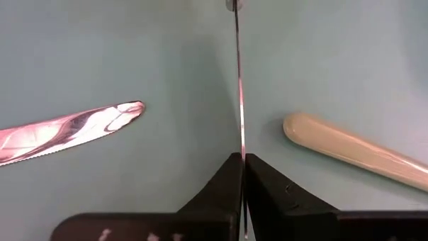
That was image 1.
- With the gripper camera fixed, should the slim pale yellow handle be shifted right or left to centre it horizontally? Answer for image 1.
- Left.
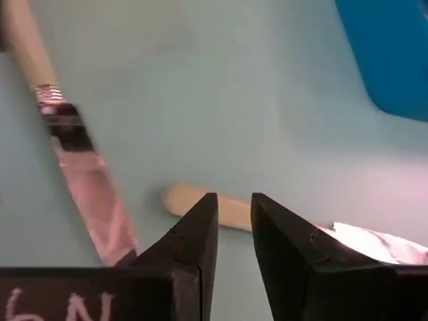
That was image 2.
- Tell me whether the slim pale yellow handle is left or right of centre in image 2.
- Left.
